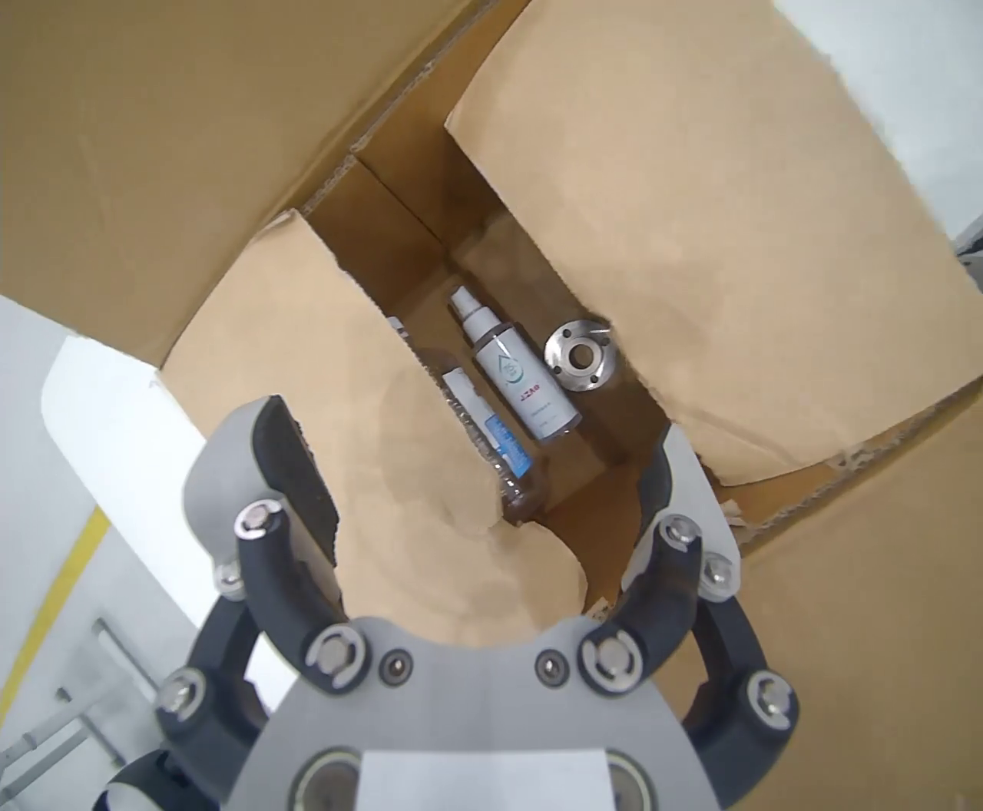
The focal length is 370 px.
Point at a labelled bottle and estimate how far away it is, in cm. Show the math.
Pixel: (510, 364)
Endpoints: (455, 290), (563, 433)
Apparent span = sqrt((563 - 455)^2 + (433 - 290)^2) = 179 px
True span ≈ 12.9 cm
Distance = focal length * true span / apparent span = 370 * 12.9 / 179 = 26.7 cm
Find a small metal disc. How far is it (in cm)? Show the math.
Pixel: (578, 353)
Endpoints: (569, 321), (592, 388)
Apparent span = sqrt((592 - 569)^2 + (388 - 321)^2) = 71 px
True span ≈ 5.3 cm
Distance = focal length * true span / apparent span = 370 * 5.3 / 71 = 27.6 cm
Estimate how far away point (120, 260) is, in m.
0.152
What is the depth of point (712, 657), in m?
0.074
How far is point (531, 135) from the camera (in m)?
0.163
